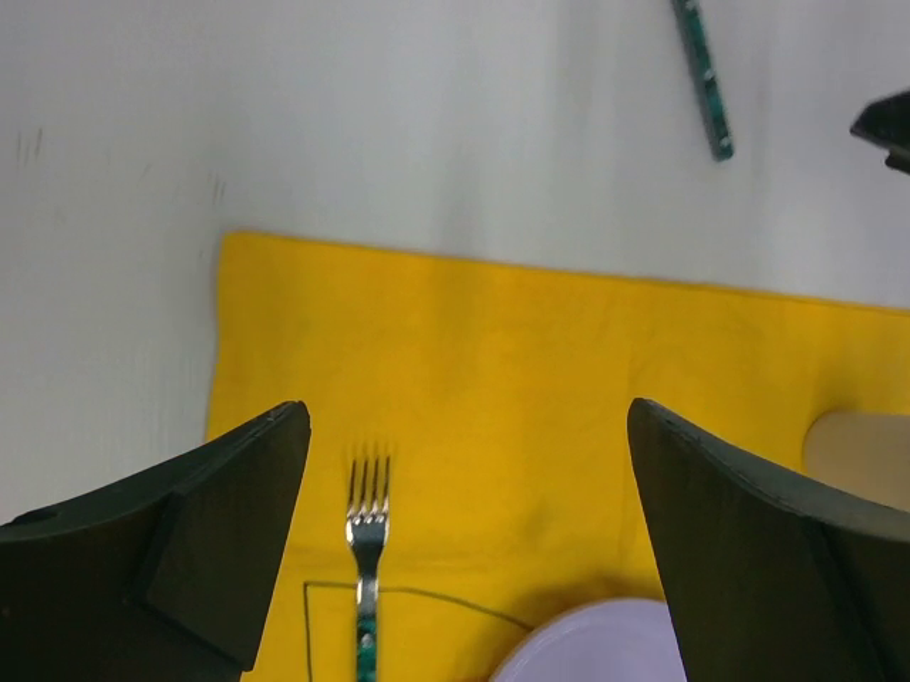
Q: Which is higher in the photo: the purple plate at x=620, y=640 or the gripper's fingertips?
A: the gripper's fingertips
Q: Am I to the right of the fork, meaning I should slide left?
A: yes
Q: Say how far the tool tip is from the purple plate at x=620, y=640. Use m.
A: 0.306 metres
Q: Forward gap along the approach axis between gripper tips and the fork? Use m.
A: 0.056 metres
